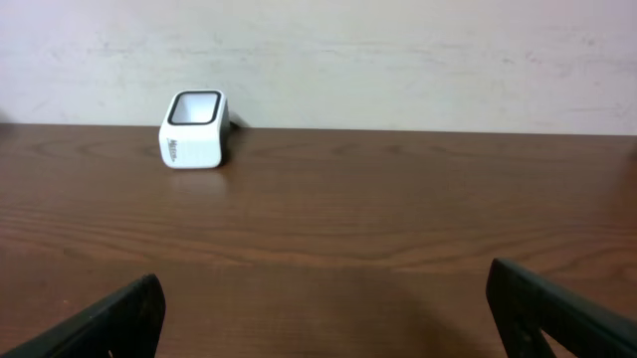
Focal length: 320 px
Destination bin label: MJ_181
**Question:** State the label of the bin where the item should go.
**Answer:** The item should go in the bin labelled MJ_181.

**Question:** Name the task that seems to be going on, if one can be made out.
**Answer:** Unclear; possibly approaching an object on the table

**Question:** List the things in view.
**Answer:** White box-shaped object, brown wooden surface, pale wall, black gripper fingers

**Question:** What is the distance between the camera and the pale wall at (x=398, y=60)? In cm, please. Leave out the unit.
**Answer:** 53.7

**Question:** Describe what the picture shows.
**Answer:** A small white box-shaped object with a dark-rimmed top sits near the back of a brown wooden surface against a pale wall, with two black gripper fingers at the lower edges of the view.

